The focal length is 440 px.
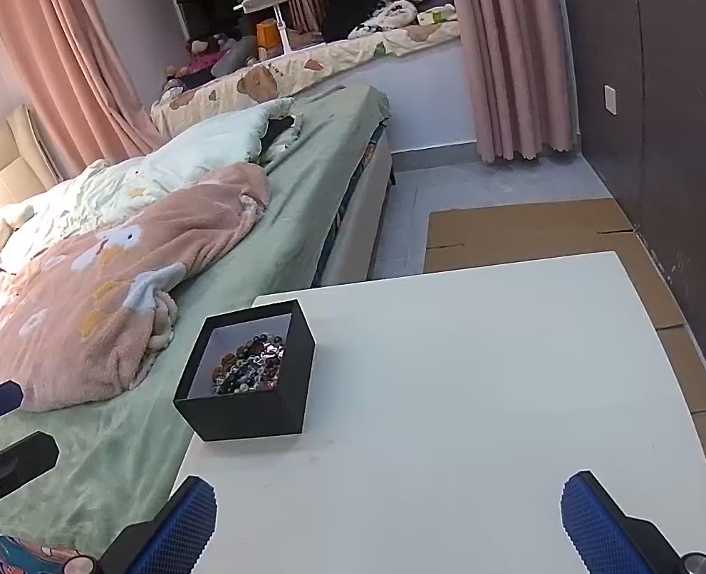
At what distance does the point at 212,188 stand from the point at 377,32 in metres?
1.320

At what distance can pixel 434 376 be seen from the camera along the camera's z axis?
376mm

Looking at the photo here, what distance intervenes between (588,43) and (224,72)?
184.6cm

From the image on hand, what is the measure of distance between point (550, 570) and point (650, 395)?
165 mm

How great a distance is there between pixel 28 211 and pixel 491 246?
1.706 meters

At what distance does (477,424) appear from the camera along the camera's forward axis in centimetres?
32.2

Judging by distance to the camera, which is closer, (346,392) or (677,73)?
(346,392)

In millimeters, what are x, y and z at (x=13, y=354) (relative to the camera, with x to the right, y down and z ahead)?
(-563, 84, 555)

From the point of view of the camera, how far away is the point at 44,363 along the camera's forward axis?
493mm

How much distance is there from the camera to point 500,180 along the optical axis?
65.99 inches

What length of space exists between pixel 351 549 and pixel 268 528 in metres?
0.071

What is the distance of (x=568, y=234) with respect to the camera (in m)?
1.256

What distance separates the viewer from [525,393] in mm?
330

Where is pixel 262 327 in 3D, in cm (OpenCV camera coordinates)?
(-9.4, 4.1, 44.7)

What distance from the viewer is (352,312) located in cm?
48.5

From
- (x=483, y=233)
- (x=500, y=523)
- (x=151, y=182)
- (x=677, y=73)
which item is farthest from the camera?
(x=483, y=233)

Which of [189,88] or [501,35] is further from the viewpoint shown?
[189,88]

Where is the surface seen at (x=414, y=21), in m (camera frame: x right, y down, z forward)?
(0.241, -1.180, 1.661)

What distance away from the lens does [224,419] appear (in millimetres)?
364

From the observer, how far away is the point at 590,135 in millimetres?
1516

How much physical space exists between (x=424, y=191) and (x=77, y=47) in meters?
1.862

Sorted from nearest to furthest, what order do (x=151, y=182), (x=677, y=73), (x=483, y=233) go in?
(x=677, y=73)
(x=151, y=182)
(x=483, y=233)

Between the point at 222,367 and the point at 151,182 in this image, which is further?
the point at 151,182
